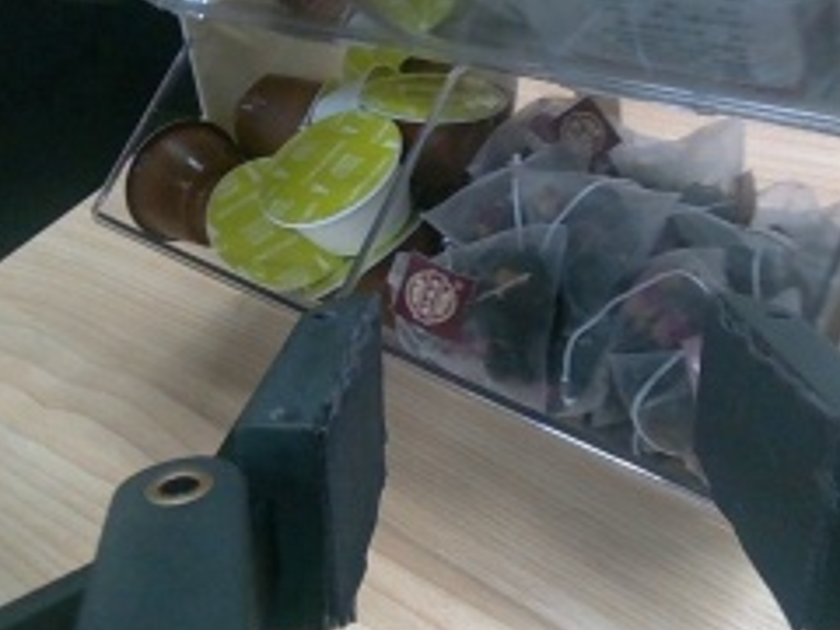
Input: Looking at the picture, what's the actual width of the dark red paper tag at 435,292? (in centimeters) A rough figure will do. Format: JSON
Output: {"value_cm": 2}
